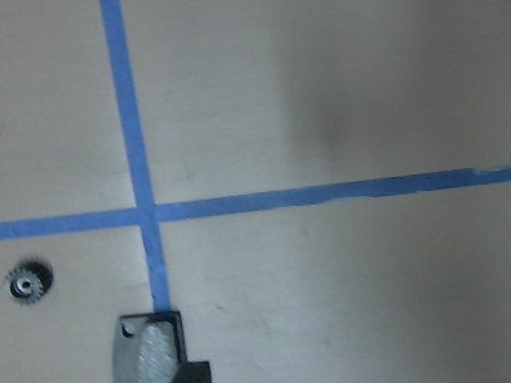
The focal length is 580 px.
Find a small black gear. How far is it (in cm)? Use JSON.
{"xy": [29, 281], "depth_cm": 31.2}
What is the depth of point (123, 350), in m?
0.322
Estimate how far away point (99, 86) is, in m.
0.300
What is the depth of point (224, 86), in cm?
30.2
